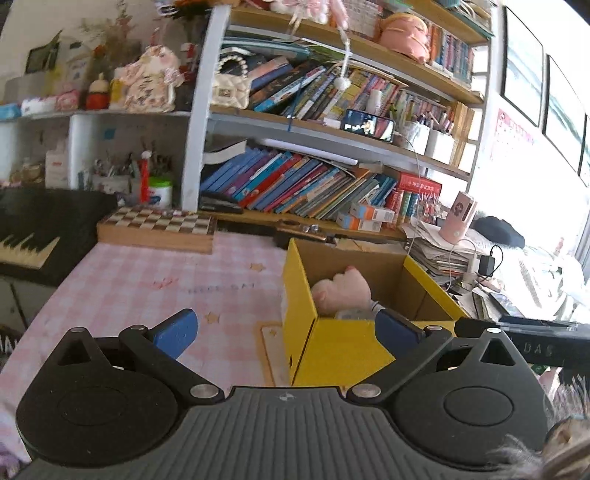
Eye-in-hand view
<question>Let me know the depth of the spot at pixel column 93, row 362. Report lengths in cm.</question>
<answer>6.1 cm</answer>
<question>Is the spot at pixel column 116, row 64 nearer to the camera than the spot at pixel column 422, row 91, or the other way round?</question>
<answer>the spot at pixel column 116, row 64</answer>
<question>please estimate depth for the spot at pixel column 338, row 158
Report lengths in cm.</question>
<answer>79.2 cm</answer>
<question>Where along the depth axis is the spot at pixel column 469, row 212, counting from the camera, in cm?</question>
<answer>71.0 cm</answer>
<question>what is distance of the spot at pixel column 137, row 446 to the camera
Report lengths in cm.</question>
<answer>3.8 cm</answer>
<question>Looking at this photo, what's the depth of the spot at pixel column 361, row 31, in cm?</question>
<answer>65.7 cm</answer>
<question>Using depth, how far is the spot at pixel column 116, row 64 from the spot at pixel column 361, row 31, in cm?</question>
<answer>77.5 cm</answer>
